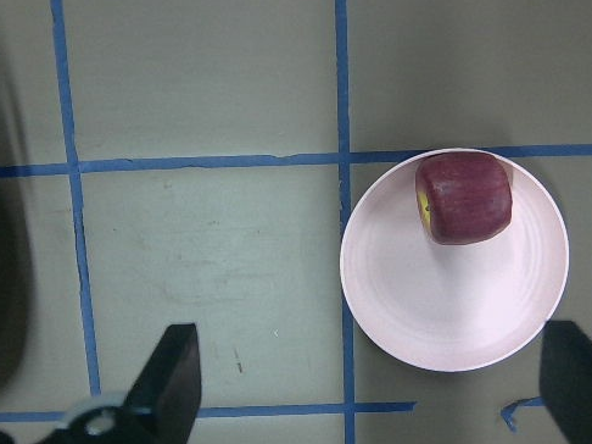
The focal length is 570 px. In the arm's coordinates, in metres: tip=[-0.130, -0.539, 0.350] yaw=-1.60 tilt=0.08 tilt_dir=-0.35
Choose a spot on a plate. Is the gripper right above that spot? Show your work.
Plate: at (452, 299)
Going straight down, the gripper lands at: (340, 189)
Error right in the image ≈ 0.101 m
Error up in the image ≈ -0.102 m
Image right, in the arm's axes = (cos(yaw), sin(yaw)) = (cos(-1.60), sin(-1.60)) = (-0.029, -1.000)
Image up, in the arm's axes = (-sin(yaw), cos(yaw)) = (1.000, -0.029)
Move = error right * image right + error up * image up = 0.101 * (-0.029, -1.000) + (-0.102) * (1.000, -0.029) = (-0.105, -0.098) m
Goal = tip + move = (-0.130, -0.539) + (-0.105, -0.098) = (-0.235, -0.637) m
Distance to move = sqrt((-0.105)^2 + (-0.098)^2) = 0.144 m
Lined up (within 0.02 m)? 0.144 >= 0.02, so no
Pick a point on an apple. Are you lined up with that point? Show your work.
Apple: at (464, 196)
Going straight down, the gripper lands at: (340, 189)
Error right in the image ≈ 0.092 m
Error up in the image ≈ 0.003 m
Image right, in the arm's axes = (cos(yaw), sin(yaw)) = (cos(-1.60), sin(-1.60)) = (-0.029, -1.000)
Image up, in the arm's axes = (-sin(yaw), cos(yaw)) = (1.000, -0.029)
Move = error right * image right + error up * image up = 0.092 * (-0.029, -1.000) + 0.003 * (1.000, -0.029) = (0.000, -0.092) m
Goal = tip + move = (-0.130, -0.539) + (0.000, -0.092) = (-0.130, -0.631) m
Distance to move = sqrt(0.000^2 + (-0.092)^2) = 0.092 m
Lined up (within 0.02 m)? 0.092 >= 0.02, so no
